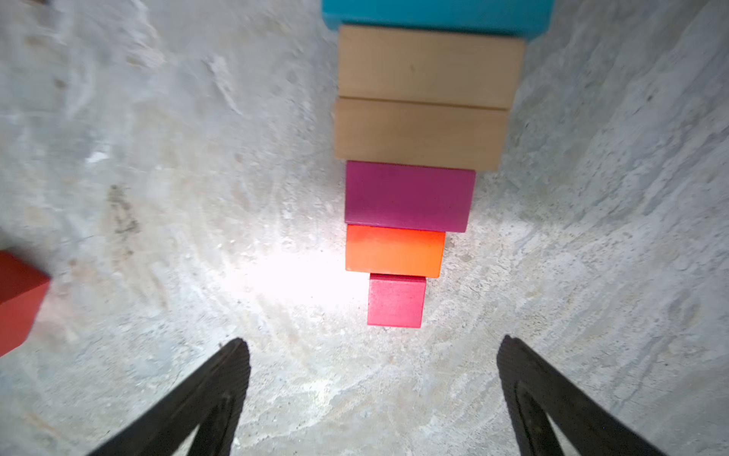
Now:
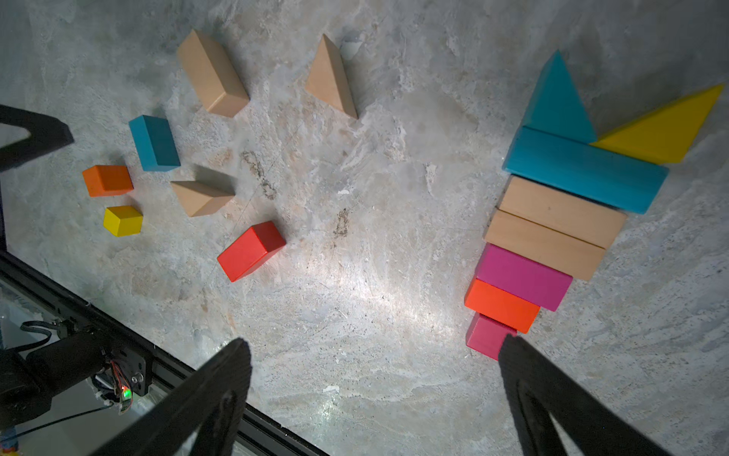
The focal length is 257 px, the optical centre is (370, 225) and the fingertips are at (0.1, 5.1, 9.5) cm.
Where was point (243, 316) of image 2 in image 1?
[52, 408]
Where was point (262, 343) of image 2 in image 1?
[103, 431]
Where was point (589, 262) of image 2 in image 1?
[493, 141]
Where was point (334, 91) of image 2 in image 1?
out of view
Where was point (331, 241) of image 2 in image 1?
[120, 247]
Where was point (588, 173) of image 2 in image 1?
out of view
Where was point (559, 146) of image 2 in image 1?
out of view
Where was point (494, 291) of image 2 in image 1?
[379, 234]
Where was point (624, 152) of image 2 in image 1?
out of view
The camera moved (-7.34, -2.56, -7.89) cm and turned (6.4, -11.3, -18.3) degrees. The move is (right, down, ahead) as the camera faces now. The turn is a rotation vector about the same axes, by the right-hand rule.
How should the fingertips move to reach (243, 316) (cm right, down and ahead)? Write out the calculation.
Match in image 1: (52, 408)
Lens distortion: small
With the camera's turn undone = (52, 408) rotated by (-6.4, 11.3, 18.3) degrees = (107, 321)
Disparity in x = 107 - 243 = -136 px
Pixels from centre = 107 - 370 = -263 px
Depth = (focal length * move right - pixels from centre * move ahead) / disparity = (257 * (-7.34) - (-263) * (-7.89)) / (-136) = (-1886.38 - 2075.07) / (-136) = -3961.45 / (-136) = 29.1 cm
Right of the camera ≈ -14.6 cm
Down from the camera ≈ 9.7 cm
From the fingertips = (right, down, depth) - fingertips = (-14.6, 9.7, 29.1) - (0.1, 5.1, 9.5) = (-14.7, 4.6, 19.6) cm
If I closed now, would that point be between the fingertips? no
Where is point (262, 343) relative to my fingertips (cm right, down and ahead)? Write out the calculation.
Match in image 1: (103, 431)
Lens distortion: small
With the camera's turn undone = (103, 431) rotated by (-6.4, 11.3, 18.3) degrees = (131, 358)
Disparity in x = 131 - 262 = -131 px
Pixels from centre = 131 - 370 = -239 px
Depth = (focal length * move right - pixels from centre * move ahead) / disparity = (257 * (-7.34) - (-239) * (-7.89)) / (-131) = (-1886.38 - 1885.71) / (-131) = -3772.09 / (-131) = 28.8 cm
Right of the camera ≈ -12.3 cm
Down from the camera ≈ 12.4 cm
From the fingertips = (right, down, depth) - fingertips = (-12.3, 12.4, 28.8) - (0.1, 5.1, 9.5) = (-12.4, 7.3, 19.3) cm
If I closed now, would that point be between the fingertips? no
